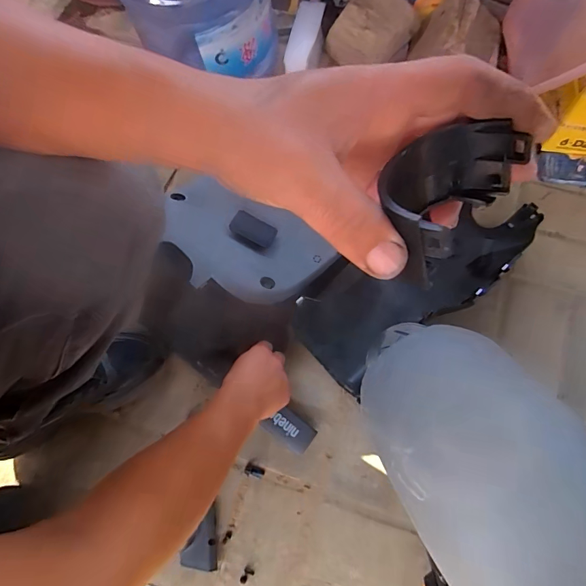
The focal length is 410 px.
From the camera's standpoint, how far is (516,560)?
22.9cm

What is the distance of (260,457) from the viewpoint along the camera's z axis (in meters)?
0.570

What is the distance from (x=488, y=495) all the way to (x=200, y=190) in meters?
0.520

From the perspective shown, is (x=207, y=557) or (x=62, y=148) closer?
(x=62, y=148)

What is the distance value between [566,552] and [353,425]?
373mm

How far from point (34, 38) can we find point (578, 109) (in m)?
0.710

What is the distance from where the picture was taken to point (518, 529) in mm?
232

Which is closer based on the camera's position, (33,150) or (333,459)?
(33,150)

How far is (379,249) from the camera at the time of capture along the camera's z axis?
16.0 cm

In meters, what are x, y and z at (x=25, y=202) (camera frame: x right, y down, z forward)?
(-0.162, -0.055, 0.248)

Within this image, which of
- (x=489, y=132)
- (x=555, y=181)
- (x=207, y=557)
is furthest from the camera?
(x=555, y=181)

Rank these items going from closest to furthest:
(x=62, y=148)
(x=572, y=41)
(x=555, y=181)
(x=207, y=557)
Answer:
(x=62, y=148) < (x=207, y=557) < (x=572, y=41) < (x=555, y=181)

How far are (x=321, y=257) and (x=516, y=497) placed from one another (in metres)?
0.415

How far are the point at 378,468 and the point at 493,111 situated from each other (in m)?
0.506

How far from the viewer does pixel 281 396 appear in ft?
1.588

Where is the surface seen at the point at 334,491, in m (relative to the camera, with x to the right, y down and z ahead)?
(0.056, 0.268, 0.553)

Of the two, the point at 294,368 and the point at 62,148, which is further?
the point at 294,368

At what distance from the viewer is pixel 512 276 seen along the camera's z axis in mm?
659

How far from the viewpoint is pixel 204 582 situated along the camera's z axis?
20.44 inches

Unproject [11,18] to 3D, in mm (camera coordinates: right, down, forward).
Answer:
(-147, -143, 214)

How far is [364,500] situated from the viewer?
546 millimetres

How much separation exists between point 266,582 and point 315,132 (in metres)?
0.560

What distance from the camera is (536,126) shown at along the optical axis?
0.163 meters
